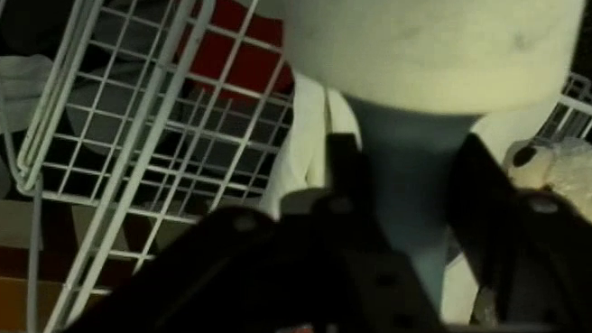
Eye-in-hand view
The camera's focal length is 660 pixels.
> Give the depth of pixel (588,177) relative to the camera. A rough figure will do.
About 43 cm.
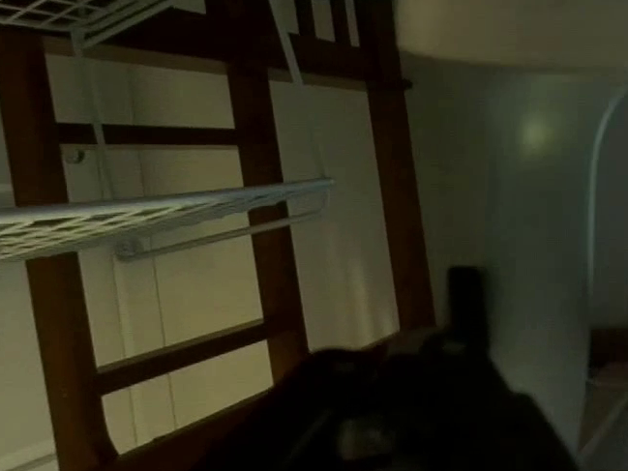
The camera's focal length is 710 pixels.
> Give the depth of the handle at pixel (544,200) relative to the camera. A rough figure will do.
About 13 cm.
